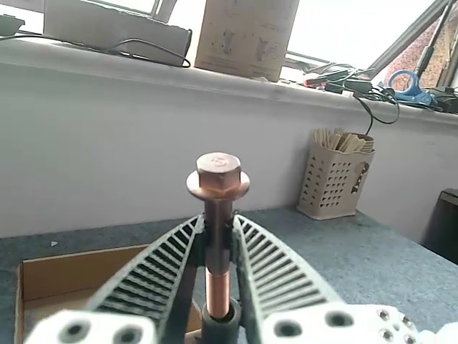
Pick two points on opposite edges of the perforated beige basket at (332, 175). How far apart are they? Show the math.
Actual size ≈ 13.6 cm
Edges: (304, 176), (361, 188)
Size in the image = √((361 − 304)² + (188 − 176)²) = 58 px
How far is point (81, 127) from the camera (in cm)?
45.0
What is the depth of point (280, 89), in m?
0.563
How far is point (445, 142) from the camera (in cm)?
94.7
